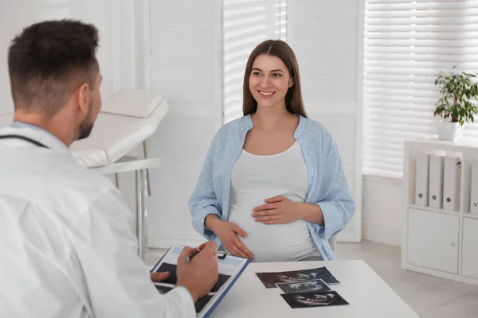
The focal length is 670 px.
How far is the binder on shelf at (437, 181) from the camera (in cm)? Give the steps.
Endpoints: (436, 155), (435, 208)
Real span ≈ 29.8 cm
Span in the image = √((436 - 435)² + (208 - 155)²) = 53 px
Distance from the camera = focal length · real span / span in the image = 670 · 29.8 / 53 = 376.7 cm
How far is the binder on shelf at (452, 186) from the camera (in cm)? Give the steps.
Endpoints: (452, 157), (450, 210)
Real span ≈ 29.7 cm
Span in the image = √((452 - 450)² + (210 - 157)²) = 53 px
Distance from the camera = focal length · real span / span in the image = 670 · 29.7 / 53 = 375.5 cm
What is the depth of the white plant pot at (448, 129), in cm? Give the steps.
Endpoints: (436, 127), (463, 127)
Real span ≈ 15.6 cm
Span in the image = 463 - 436 = 27 px
Distance from the camera = focal length · real span / span in the image = 670 · 15.6 / 27 = 387.1 cm
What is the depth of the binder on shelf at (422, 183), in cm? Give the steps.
Endpoints: (422, 153), (421, 206)
Real span ≈ 30.1 cm
Span in the image = √((422 - 421)² + (206 - 153)²) = 53 px
Distance from the camera = focal length · real span / span in the image = 670 · 30.1 / 53 = 380.5 cm
